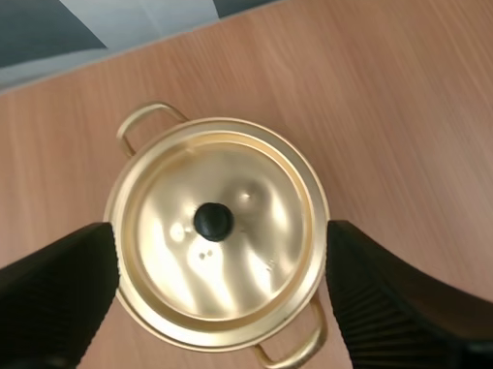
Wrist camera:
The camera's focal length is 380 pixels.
Prompt: Tell me how wide the lid knob is.
Response: roughly 0.028 metres

Prompt: Looking at this photo, what's the depth of the lid knob?
Response: roughly 0.255 metres

